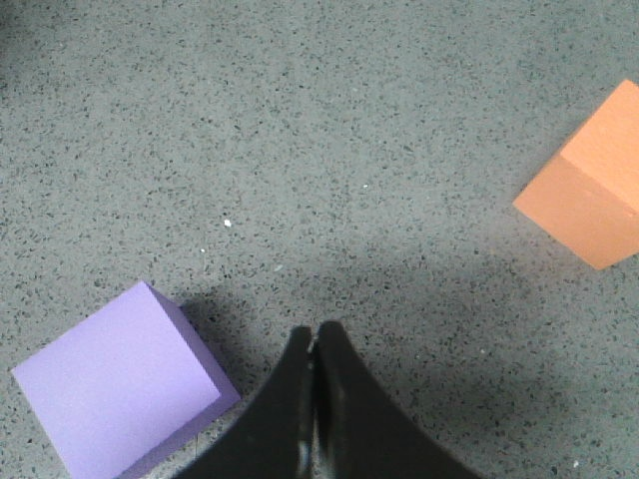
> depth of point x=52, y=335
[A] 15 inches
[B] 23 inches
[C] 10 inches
C
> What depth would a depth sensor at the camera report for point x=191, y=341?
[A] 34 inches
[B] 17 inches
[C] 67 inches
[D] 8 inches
D
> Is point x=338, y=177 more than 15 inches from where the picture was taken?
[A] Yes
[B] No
B
